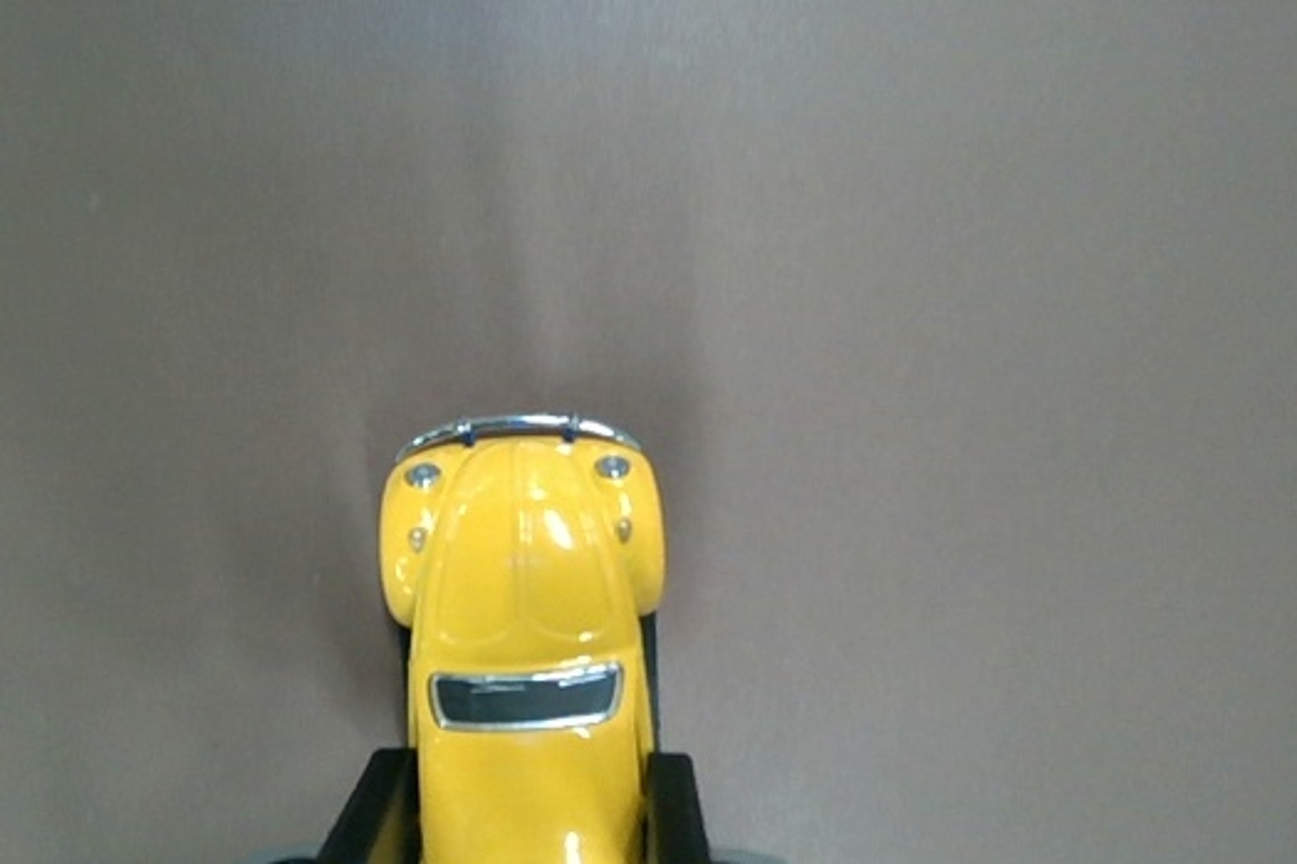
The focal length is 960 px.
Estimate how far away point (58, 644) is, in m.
0.167
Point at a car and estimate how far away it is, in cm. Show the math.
Position in the image: (523, 706)
Endpoints: (410, 733), (655, 714)
Apparent size = √((655 - 410)² + (733 - 714)²) = 246 px
Physical size ≈ 3.7 cm
Depth = focal length · physical size / apparent size = 960 · 3.7 / 246 = 14.4 cm
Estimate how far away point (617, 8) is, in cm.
16.2
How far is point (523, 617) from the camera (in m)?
0.141
